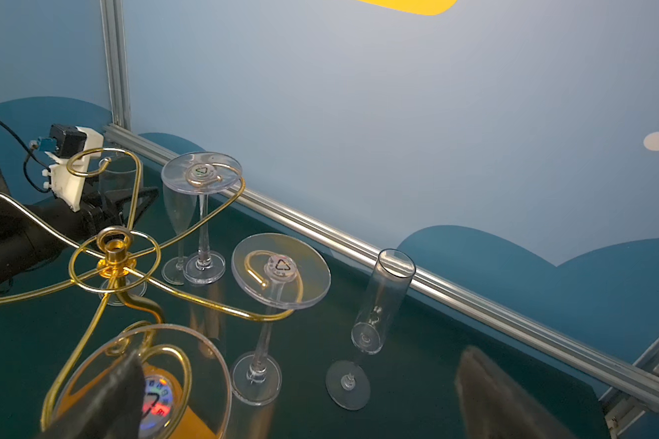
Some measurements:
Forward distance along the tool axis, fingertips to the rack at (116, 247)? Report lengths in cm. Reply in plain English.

The remaining forward travel before the fingers are even with the rack at (116, 247) is 12.6 cm.

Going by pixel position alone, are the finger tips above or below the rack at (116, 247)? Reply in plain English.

In the camera image, the finger tips are below the rack at (116, 247).

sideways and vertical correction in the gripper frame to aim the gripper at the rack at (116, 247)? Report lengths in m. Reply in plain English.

The in-plane displacement from the gripper axis to the rack at (116, 247) amounts to 0.122 m left and 0.059 m down.

